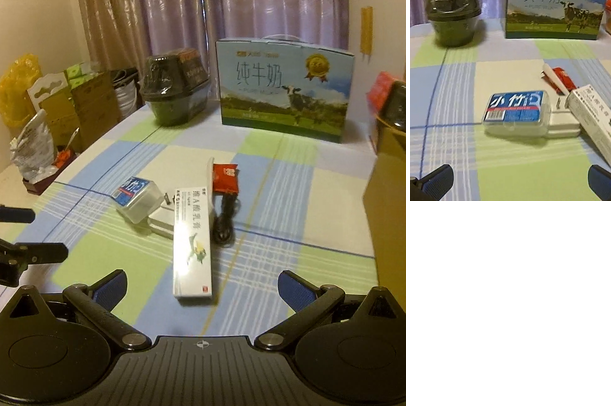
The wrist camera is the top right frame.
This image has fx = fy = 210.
The white stick located at <554, 77> from the blue label located at <516, 113>, distance? No need to be exact. Write numbers in words.
five inches
Depth-wise, which is further back, the surface at <561, 189> or the milk carton case located at <557, 3>?
the milk carton case located at <557, 3>
the depth at the white stick located at <554, 77>? No need to be exact. Write numbers in words.
fourteen inches
If you measured straight from the surface at <561, 189> to the surface at <601, 62> with a ruler, what would you get? No need to be exact. Write numbers in words.
fourteen inches
Checking: how far is the white charger plug located at <564, 124> from my camera right now? No need to be exact. Write numbers in words.
eleven inches
The surface at <601, 62> vs the long white carton located at <603, 129>: is the first one farther from the camera?
yes
